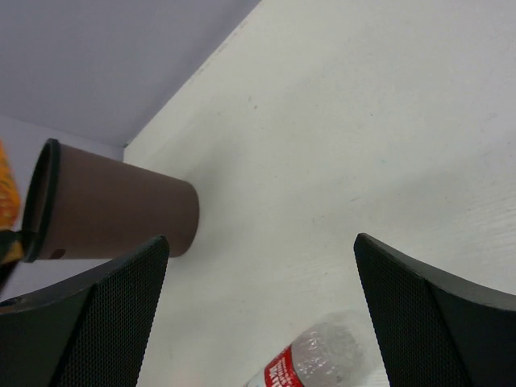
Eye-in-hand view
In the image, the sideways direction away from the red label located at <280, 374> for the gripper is left.
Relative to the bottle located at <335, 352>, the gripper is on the left.
